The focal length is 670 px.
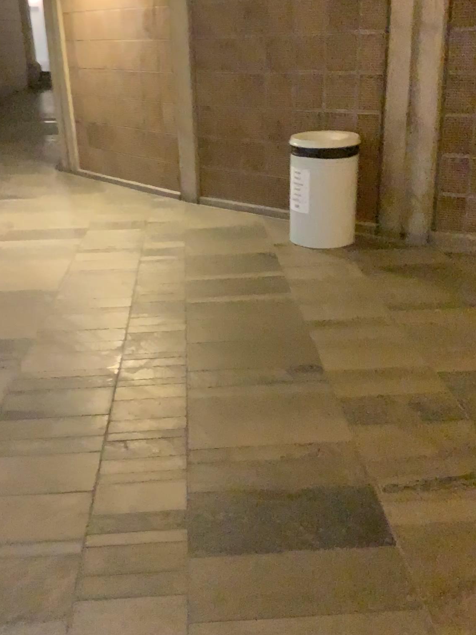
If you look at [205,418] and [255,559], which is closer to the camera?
[255,559]

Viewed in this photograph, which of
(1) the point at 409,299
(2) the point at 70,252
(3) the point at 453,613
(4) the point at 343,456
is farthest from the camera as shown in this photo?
(2) the point at 70,252

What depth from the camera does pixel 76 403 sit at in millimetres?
2705

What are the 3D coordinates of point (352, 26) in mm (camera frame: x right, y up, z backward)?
(761, 1923, -4322)

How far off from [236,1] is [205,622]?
4.40m

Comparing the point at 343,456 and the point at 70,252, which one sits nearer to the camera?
the point at 343,456

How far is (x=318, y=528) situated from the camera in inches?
79.7

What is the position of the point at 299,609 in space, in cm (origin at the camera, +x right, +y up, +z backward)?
(16, -75, -176)

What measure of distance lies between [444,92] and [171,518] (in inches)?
128

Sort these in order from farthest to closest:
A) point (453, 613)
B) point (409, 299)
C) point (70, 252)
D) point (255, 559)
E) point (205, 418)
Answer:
point (70, 252)
point (409, 299)
point (205, 418)
point (255, 559)
point (453, 613)

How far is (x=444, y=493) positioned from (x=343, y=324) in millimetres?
1309

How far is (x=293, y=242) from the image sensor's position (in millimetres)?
4531

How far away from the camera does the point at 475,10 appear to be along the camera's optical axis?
3870 millimetres

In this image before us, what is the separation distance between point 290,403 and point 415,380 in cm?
56

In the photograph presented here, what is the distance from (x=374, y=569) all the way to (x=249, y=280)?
227 cm

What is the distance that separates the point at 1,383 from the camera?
9.38 feet

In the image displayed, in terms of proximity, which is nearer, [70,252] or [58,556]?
[58,556]

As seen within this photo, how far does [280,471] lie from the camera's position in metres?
2.28

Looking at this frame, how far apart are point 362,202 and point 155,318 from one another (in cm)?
202

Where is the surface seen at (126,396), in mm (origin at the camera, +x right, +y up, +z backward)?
(-456, -324, -2745)

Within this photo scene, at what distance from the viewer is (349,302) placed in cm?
361

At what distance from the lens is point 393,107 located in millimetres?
4324

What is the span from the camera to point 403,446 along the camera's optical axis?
7.87ft
